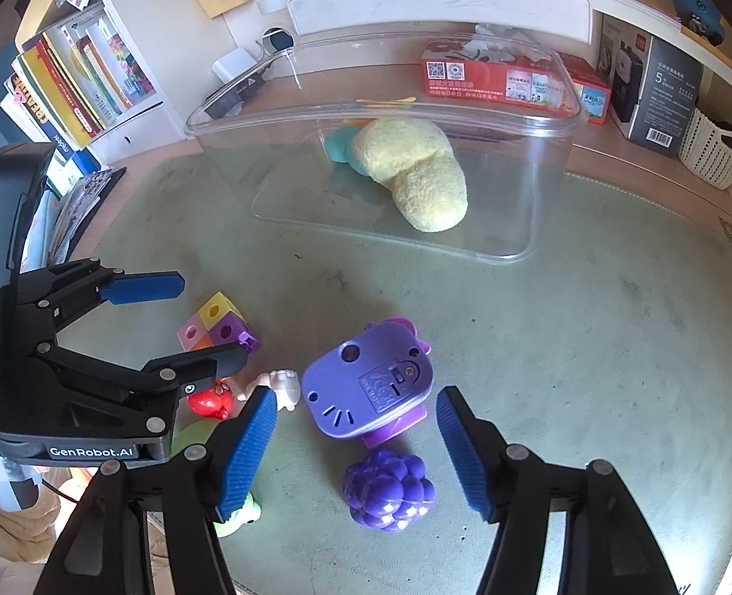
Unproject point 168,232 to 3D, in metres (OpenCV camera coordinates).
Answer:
(-0.195, -0.066, 0.260)

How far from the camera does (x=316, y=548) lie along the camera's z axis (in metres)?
0.115

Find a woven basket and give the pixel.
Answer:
(713, 147)

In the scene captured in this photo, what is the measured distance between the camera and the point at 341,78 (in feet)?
1.208

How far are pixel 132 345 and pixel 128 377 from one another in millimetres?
145

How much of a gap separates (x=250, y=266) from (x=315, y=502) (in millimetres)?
159

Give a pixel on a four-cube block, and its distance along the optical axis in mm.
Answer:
(216, 322), 167 mm

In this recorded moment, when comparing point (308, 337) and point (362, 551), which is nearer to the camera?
point (362, 551)

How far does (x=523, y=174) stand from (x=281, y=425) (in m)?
0.169

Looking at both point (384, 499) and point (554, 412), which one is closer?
point (384, 499)

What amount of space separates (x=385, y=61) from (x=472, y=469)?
0.497 metres

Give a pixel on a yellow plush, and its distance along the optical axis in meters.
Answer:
[417, 175], 0.159 meters

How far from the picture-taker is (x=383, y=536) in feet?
0.374

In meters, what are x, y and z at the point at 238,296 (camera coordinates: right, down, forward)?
(-0.086, -0.001, 0.198)

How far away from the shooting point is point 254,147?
16.1 cm

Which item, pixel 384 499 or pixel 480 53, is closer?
pixel 384 499

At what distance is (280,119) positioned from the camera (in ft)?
0.415

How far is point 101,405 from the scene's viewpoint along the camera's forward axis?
0.076 m

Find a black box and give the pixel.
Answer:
(655,94)

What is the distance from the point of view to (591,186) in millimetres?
190

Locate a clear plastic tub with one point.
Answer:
(244, 81)

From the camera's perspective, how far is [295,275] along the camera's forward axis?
0.197 metres

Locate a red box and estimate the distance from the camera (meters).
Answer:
(493, 79), 0.245 meters
